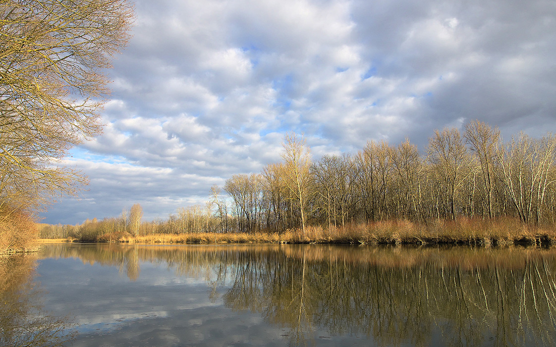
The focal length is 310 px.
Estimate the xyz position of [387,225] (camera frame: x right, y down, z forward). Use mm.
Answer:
(9254, 4463, 26544)

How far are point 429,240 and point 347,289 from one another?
2081 cm

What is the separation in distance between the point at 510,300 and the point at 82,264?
18.2 m

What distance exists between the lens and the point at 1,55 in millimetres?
6177

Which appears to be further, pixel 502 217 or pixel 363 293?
pixel 502 217

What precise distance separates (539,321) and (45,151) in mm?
11848

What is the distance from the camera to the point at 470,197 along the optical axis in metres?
36.9

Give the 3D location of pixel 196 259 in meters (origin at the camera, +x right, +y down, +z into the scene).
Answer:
(-5.01, 5.30, 18.98)

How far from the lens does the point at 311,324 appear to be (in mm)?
5077

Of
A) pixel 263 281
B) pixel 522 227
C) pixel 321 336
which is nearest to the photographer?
pixel 321 336

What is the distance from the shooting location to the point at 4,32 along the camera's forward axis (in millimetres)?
6462

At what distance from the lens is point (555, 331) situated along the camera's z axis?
4.54 m

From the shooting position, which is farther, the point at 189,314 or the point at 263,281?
the point at 263,281

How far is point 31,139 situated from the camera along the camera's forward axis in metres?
8.19

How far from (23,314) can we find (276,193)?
49.9 m

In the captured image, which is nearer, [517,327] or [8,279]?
[517,327]

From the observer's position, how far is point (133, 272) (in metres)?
12.5

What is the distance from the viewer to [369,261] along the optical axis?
45.4ft

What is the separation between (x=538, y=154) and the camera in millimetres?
28933

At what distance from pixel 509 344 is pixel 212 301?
537 cm

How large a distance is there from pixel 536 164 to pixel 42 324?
123 feet

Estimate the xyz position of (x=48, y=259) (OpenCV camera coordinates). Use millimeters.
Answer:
(-14870, 5553, 19636)

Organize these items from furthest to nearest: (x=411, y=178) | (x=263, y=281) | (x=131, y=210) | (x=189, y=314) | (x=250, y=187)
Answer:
(x=131, y=210)
(x=250, y=187)
(x=411, y=178)
(x=263, y=281)
(x=189, y=314)
